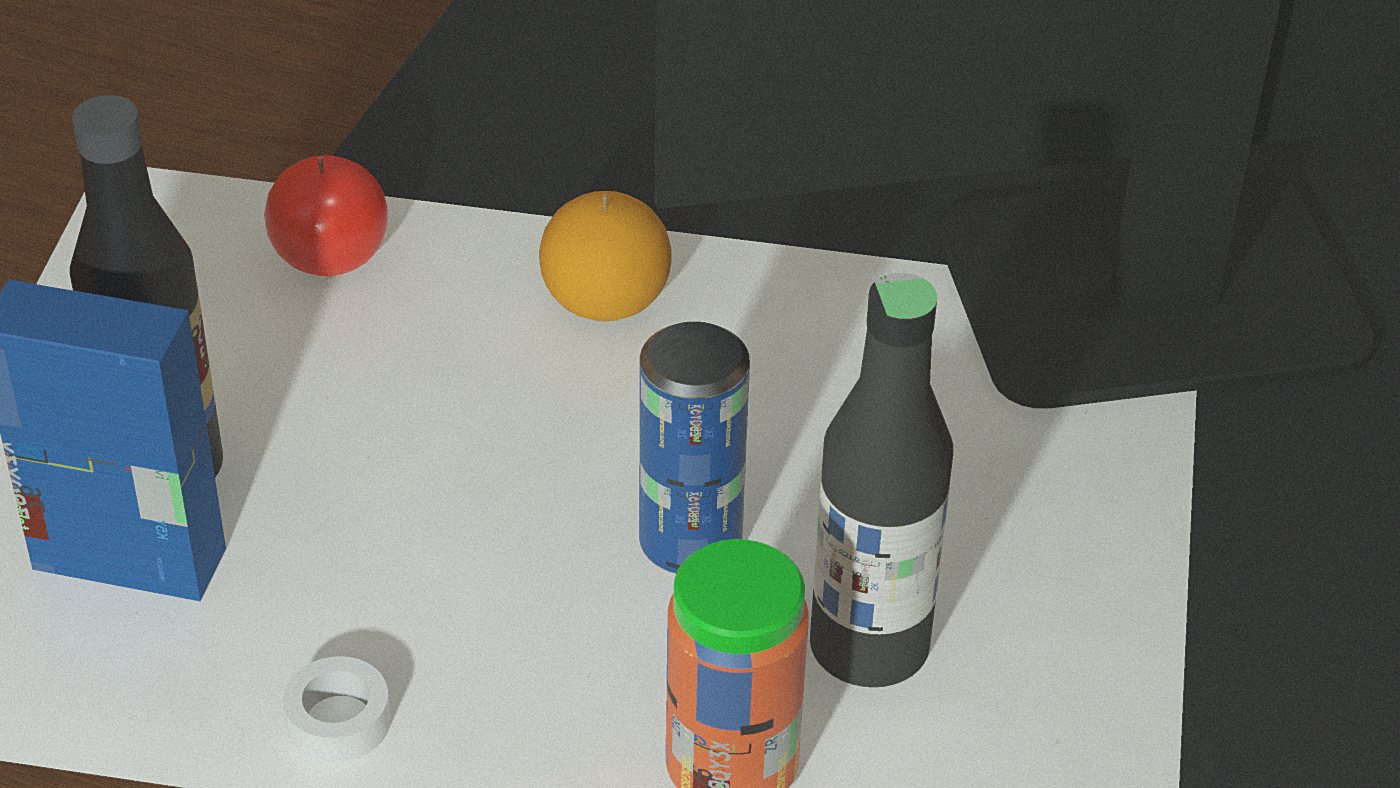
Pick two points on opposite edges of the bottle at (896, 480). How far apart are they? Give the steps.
Real span ≈ 5.9 cm
Edge pixels: (821, 473), (949, 486)
Apparent span = √((949 − 821)² + (486 − 473)²) = 129 px
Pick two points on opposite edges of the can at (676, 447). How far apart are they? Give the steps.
Real span ≈ 5.2 cm
Edge pixels: (639, 447), (745, 447)
Apparent span = 745 − 639 = 106 px
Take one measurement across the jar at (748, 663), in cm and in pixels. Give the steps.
Real span ≈ 6.2 cm
Edge pixels: (667, 662), (805, 664)
Apparent span = √((805 − 667)² + (664 − 662)²) = 138 px
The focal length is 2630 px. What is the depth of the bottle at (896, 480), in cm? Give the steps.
Depth = focal length × real span ÷ apparent span = 2630 × 5.9 ÷ 129 = 120.3 cm
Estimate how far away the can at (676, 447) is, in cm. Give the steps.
Depth = focal length × real span ÷ apparent span = 2630 × 5.2 ÷ 106 = 129.0 cm
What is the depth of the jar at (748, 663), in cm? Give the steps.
Depth = focal length × real span ÷ apparent span = 2630 × 6.2 ÷ 138 = 118.2 cm
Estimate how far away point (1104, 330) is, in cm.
146.1
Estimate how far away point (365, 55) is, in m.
2.66
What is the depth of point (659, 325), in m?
1.47
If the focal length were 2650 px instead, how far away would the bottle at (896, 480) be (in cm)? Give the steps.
Depth = focal length × real span ÷ apparent span = 2650 × 5.9 ÷ 129 = 121.2 cm
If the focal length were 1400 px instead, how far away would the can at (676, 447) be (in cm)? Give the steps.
Depth = focal length × real span ÷ apparent span = 1400 × 5.2 ÷ 106 = 68.7 cm
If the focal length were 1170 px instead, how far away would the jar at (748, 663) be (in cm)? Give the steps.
Depth = focal length × real span ÷ apparent span = 1170 × 6.2 ÷ 138 = 52.6 cm
